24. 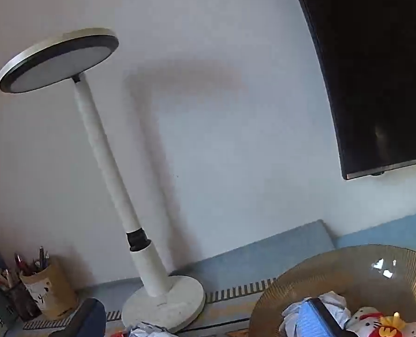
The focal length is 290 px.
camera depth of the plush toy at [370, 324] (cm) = 23.2
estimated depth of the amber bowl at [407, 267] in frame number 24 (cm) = 30.1
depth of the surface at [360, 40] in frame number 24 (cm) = 35.0
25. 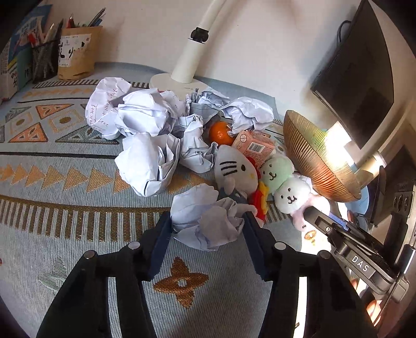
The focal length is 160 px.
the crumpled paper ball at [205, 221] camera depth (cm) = 10.2
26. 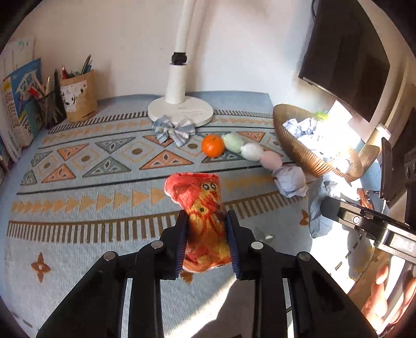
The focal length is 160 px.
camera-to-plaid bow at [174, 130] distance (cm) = 27.8
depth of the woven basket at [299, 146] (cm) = 23.4
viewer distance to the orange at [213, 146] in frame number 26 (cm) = 25.3
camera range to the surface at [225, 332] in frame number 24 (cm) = 36.6
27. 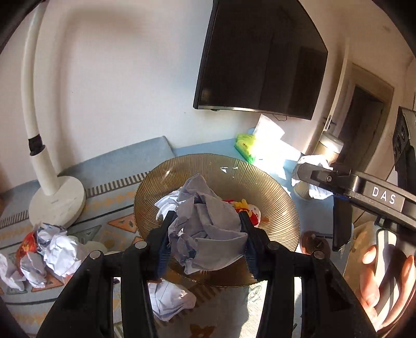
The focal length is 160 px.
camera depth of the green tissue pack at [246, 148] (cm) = 50.0
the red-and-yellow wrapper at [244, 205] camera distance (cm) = 25.1
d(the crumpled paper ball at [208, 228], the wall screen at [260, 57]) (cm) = 45.2
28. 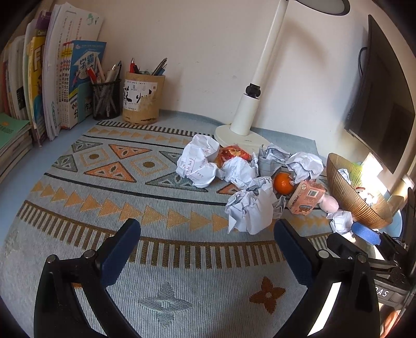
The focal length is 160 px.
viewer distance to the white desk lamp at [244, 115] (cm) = 35.3
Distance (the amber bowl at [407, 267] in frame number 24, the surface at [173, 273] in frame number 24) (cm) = 43.1
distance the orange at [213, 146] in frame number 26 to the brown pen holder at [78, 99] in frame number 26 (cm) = 32.6
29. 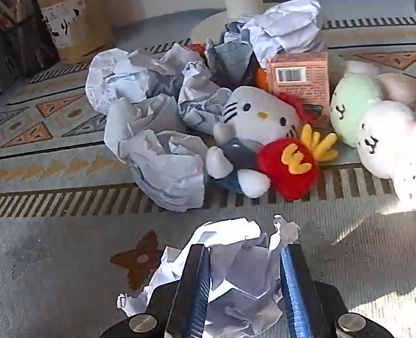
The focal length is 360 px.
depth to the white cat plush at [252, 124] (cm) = 21.6
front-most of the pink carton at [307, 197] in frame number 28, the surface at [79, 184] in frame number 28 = surface at [79, 184] in frame number 28
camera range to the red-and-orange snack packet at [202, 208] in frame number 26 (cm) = 10.3
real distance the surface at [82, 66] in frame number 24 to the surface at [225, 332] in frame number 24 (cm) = 42.6
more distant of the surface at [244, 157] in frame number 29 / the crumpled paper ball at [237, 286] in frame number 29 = surface at [244, 157] in frame number 29
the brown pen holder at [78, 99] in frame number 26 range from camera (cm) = 24.5
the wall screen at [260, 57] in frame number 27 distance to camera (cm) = 33.4
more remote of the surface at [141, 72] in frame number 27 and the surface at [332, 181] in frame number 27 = surface at [141, 72] in frame number 27
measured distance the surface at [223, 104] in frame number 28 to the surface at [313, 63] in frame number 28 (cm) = 33.4
